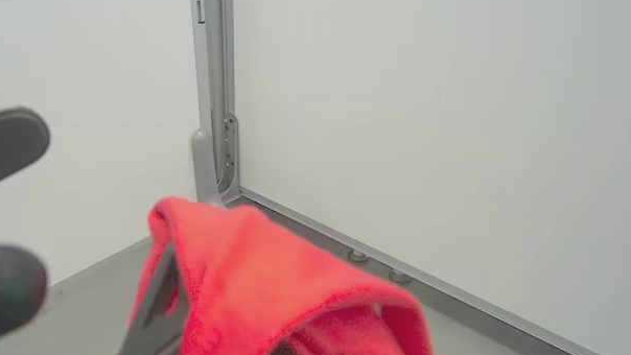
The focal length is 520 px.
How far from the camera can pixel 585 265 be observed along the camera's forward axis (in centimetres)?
75.7

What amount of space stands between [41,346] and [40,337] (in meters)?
0.017

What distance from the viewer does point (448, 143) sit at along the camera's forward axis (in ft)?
2.694

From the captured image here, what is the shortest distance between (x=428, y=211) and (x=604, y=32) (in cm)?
32.7

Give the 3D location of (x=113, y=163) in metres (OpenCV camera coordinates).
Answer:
(-0.336, -0.030, 0.827)

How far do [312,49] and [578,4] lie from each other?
1.242 feet

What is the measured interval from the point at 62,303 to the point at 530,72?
83.8cm

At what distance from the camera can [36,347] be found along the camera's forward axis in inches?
31.15

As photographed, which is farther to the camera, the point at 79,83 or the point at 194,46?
the point at 194,46

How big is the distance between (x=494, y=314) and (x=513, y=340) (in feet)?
0.167

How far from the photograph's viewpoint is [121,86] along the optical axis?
0.798 meters

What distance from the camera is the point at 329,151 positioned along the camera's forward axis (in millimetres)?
962

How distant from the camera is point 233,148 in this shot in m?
1.113

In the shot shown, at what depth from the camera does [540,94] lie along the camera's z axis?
2.382 ft

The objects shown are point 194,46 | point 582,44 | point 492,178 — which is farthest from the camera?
point 194,46

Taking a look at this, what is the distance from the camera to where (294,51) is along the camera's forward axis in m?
0.937

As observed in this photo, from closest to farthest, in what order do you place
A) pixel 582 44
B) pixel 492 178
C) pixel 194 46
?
1. pixel 582 44
2. pixel 492 178
3. pixel 194 46

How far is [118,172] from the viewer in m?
0.842

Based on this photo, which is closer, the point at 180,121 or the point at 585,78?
the point at 585,78

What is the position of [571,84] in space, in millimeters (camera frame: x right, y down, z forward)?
(294, -106, 701)

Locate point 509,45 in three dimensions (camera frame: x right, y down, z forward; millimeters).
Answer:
(232, -159, 728)

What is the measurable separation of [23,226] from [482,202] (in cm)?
68.9

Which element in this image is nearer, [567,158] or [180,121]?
[567,158]
